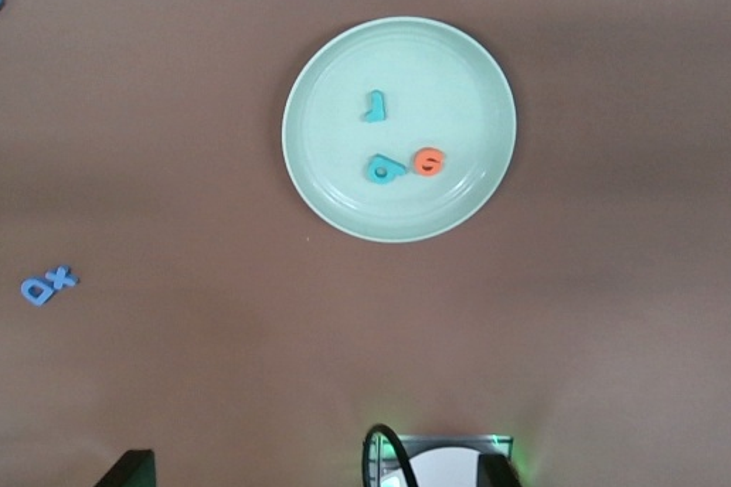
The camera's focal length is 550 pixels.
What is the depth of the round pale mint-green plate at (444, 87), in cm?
46.6
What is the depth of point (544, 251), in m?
0.554
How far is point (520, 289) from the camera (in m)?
0.580
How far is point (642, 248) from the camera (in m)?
0.551
